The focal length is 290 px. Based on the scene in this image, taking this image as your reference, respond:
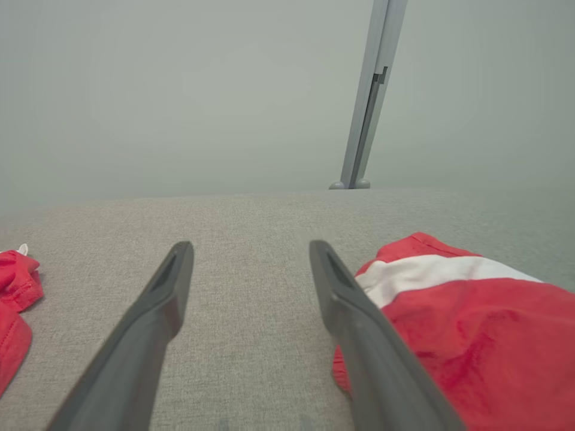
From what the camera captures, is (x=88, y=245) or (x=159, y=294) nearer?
(x=159, y=294)

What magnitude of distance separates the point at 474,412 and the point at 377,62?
66.7 cm

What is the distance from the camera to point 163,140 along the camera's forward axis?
631 millimetres

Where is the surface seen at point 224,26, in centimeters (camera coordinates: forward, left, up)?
(54.7, 11.7, 35.3)

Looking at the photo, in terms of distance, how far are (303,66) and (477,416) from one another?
2.040 ft

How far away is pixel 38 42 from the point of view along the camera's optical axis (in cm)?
48.8

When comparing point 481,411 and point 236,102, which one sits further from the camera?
point 236,102

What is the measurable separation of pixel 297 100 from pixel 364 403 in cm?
65.3

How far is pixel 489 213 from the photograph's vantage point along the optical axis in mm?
407

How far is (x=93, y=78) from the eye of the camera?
53.8 centimetres

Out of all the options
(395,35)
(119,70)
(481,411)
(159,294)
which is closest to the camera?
(159,294)

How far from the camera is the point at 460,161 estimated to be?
2.687 feet

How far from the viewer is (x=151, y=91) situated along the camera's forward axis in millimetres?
576

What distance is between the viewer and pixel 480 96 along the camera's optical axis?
73.0 cm

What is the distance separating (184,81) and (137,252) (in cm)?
42.6

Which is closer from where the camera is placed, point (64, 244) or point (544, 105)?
point (64, 244)

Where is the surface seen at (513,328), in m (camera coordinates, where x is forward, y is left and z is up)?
(0.171, -0.127, -0.064)

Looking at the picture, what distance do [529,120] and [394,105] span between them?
1.212 feet

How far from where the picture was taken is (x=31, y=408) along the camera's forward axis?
15.8 centimetres

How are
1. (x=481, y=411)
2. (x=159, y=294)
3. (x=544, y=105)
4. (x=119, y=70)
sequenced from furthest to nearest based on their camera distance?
(x=544, y=105) → (x=119, y=70) → (x=481, y=411) → (x=159, y=294)

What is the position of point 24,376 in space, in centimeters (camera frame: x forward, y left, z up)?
(17.3, 17.8, -11.0)

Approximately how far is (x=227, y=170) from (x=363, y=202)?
1.260 ft

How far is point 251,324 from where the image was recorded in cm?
22.2
